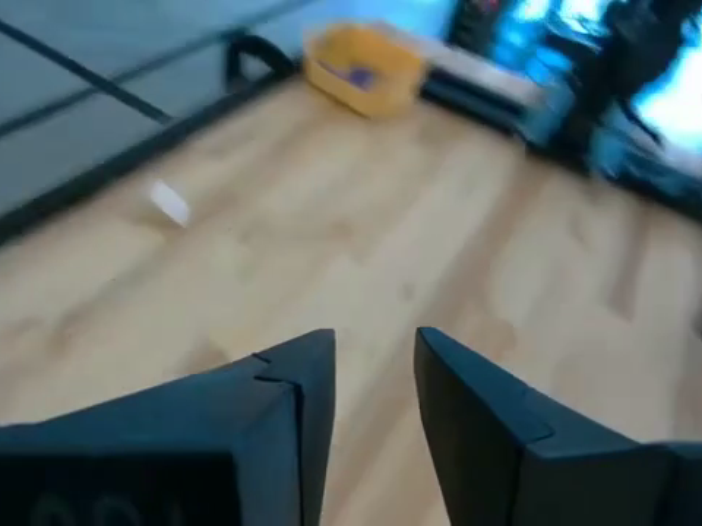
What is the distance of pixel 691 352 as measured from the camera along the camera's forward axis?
0.45m

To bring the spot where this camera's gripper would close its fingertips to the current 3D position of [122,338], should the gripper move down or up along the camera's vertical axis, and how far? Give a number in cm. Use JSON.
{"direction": "down", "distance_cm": 3.8}

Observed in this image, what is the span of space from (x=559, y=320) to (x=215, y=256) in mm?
325

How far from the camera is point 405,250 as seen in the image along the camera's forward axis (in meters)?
0.48

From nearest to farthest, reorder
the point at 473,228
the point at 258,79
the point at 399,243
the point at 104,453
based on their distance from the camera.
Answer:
the point at 104,453
the point at 399,243
the point at 473,228
the point at 258,79

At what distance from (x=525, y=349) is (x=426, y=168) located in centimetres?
25.1

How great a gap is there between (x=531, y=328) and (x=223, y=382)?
41.4 centimetres

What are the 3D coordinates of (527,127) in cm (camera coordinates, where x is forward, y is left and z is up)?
(63.1, -23.0, 17.7)

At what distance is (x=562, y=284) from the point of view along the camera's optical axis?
48.3 centimetres

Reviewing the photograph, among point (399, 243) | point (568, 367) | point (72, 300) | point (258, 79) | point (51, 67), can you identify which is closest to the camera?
point (72, 300)

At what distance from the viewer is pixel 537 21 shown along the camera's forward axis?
2549mm

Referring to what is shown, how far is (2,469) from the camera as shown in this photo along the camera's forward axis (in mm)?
34

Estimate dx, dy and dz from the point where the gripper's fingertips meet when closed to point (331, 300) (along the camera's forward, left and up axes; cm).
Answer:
(31.1, 2.3, -1.3)

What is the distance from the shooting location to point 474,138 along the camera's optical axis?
63.5cm

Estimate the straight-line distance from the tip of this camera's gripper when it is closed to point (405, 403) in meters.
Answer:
0.27

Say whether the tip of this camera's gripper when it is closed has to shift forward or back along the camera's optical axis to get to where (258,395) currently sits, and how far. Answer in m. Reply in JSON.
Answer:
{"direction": "back", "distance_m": 0.044}

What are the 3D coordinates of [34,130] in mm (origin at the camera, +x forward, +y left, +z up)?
(1755, 1213, 508)

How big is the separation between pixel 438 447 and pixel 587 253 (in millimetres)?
495

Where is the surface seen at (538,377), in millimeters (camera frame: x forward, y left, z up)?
(405, -158, -97)

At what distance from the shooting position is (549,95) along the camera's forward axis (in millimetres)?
675

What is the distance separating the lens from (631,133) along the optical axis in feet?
2.07

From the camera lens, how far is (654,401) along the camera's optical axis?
40.9cm

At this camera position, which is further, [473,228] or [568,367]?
[473,228]

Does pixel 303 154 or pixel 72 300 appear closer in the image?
pixel 72 300

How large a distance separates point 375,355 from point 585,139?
0.42 metres

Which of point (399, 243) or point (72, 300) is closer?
point (72, 300)

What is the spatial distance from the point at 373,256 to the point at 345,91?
26.6 cm
